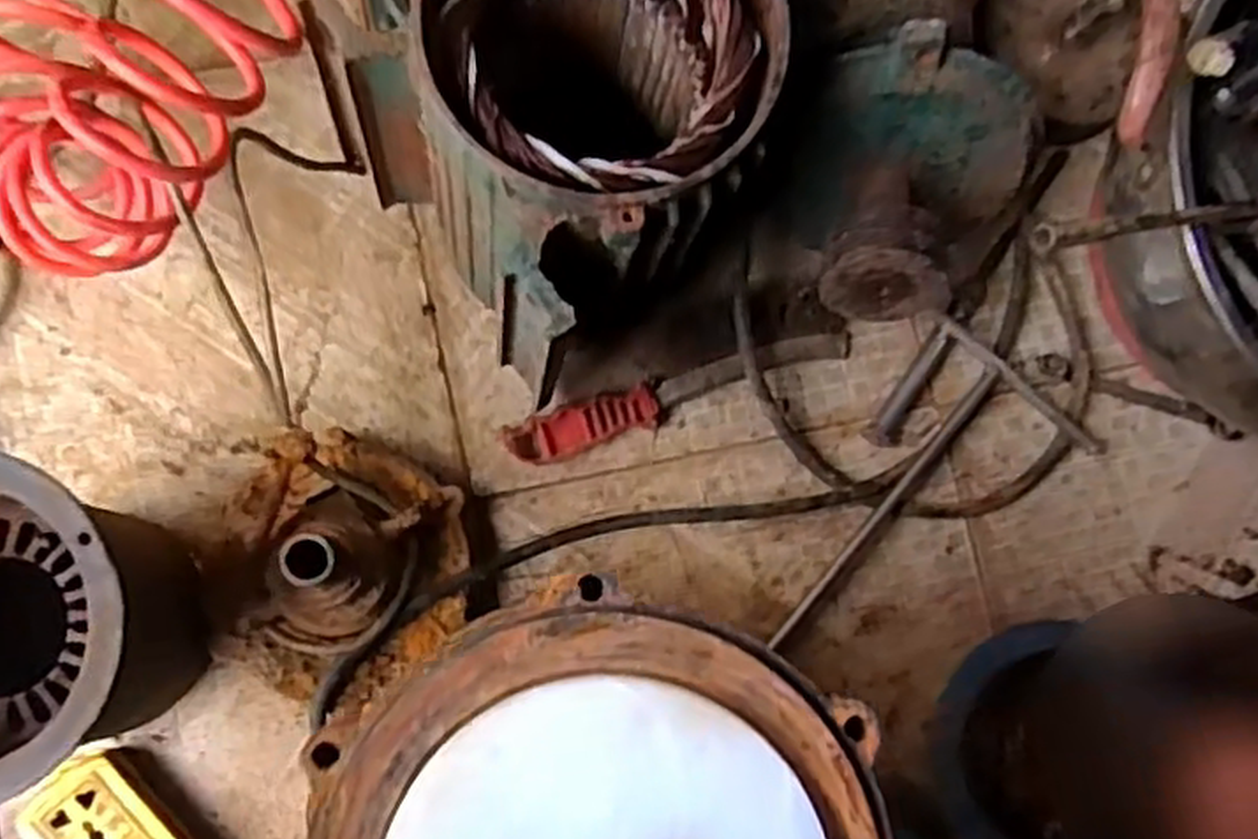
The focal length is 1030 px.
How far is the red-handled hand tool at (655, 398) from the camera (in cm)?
63.8
